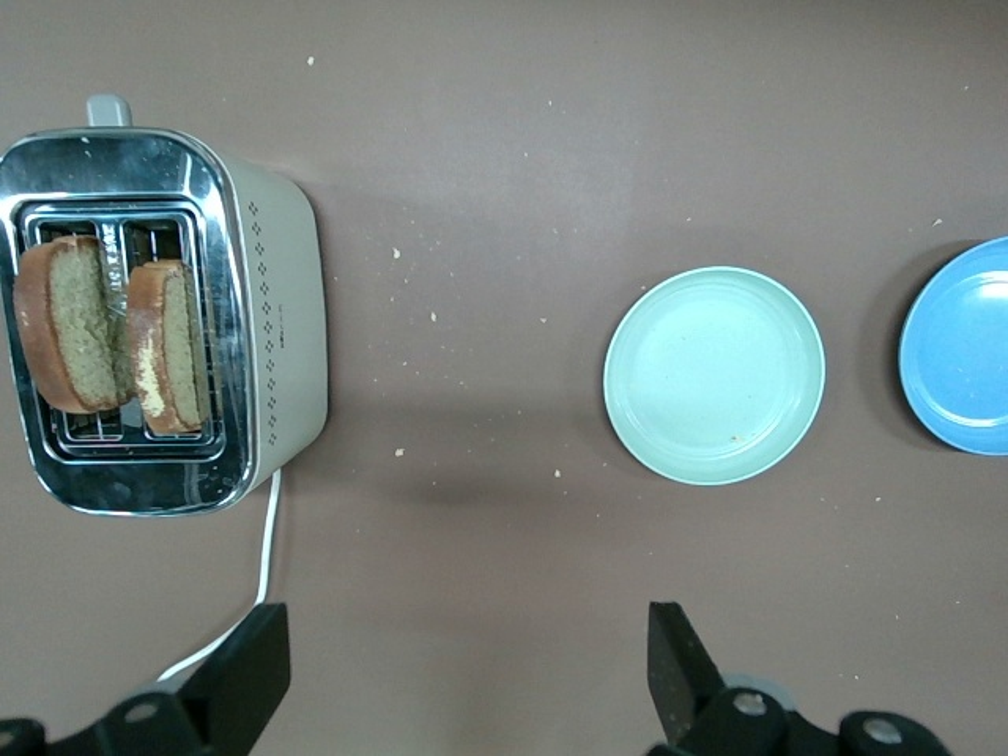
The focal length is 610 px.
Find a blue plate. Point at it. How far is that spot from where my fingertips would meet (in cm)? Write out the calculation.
Where the fingertips would meet: at (470, 615), depth ≈ 16.4 cm
Blue plate: at (953, 345), depth ≈ 54.9 cm
Forward = object depth − fingertip depth = 54.9 − 16.4 = 38.5 cm
Right of the fingertips ≈ 41.4 cm
Down from the fingertips ≈ -9.8 cm
Total distance = √(forward² + right² + down²) = √(38.5² + 41.4² + (-9.8)²) = 57.4 cm
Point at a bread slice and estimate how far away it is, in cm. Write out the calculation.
Location: (71, 334)
Edge pixels: (46, 243), (97, 411)
Apparent size = √((97 − 46)² + (411 − 243)²) = 176 px
Physical size ≈ 9.9 cm
Depth = focal length × physical size / apparent size = 610 × 9.9 / 176 = 34.3 cm
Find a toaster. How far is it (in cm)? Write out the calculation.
Location: (145, 189)
Edge pixels: (151, 130), (175, 513)
Apparent size = √((175 − 151)² + (513 − 130)²) = 384 px
Physical size ≈ 24.1 cm
Depth = focal length × physical size / apparent size = 610 × 24.1 / 384 = 38.3 cm
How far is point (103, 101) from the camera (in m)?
0.404
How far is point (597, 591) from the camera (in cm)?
60.4
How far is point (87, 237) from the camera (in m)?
0.369
